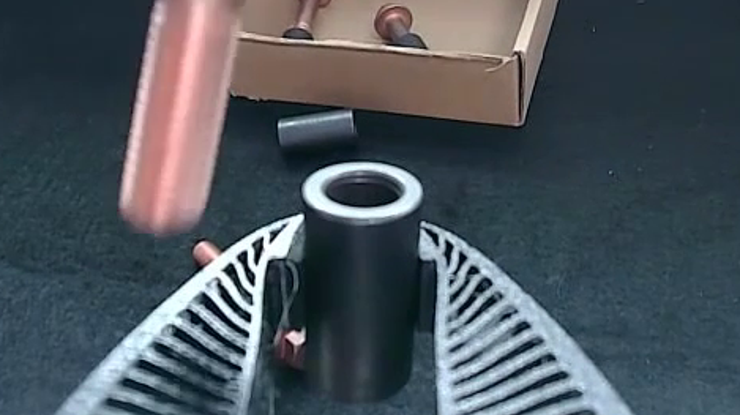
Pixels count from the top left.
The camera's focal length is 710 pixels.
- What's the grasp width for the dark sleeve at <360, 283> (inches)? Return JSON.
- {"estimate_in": 0.8}
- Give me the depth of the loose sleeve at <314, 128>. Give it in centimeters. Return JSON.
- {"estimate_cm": 32.1}
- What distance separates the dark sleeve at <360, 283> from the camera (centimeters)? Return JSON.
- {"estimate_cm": 11.4}
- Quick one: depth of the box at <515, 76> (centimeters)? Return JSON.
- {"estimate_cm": 30.2}
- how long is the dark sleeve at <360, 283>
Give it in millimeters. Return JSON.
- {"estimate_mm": 41}
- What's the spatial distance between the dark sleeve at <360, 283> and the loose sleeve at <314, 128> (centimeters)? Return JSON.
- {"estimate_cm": 21.1}
